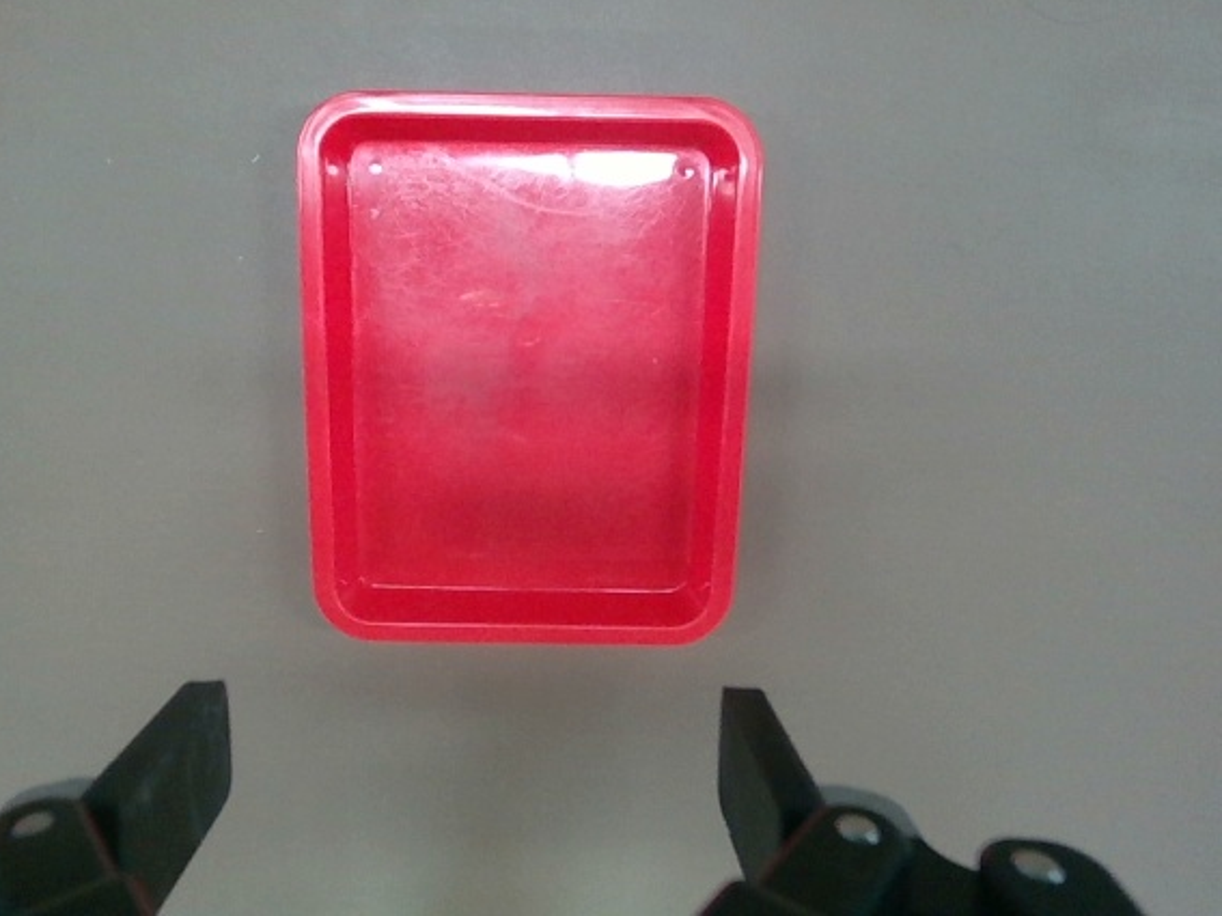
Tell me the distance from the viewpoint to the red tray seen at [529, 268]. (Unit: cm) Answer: 51.0
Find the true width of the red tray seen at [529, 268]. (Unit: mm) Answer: 263
